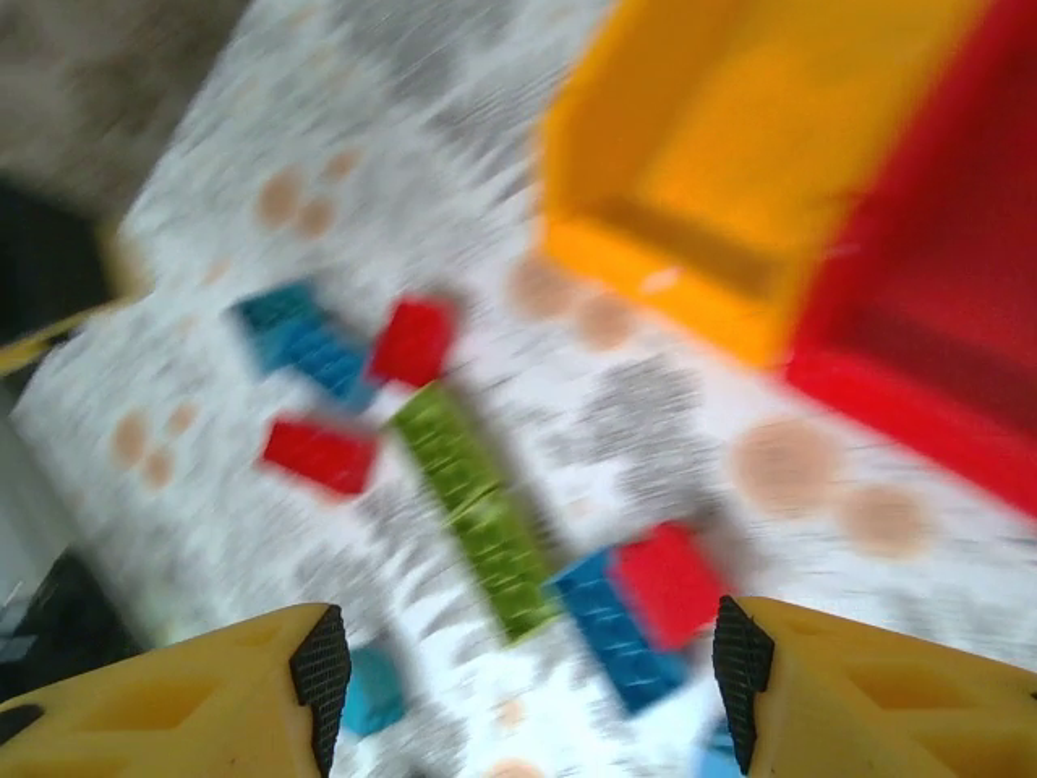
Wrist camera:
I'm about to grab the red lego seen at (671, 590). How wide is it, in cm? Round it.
I'd put it at 4 cm.
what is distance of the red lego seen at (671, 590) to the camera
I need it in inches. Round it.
10 in or so.
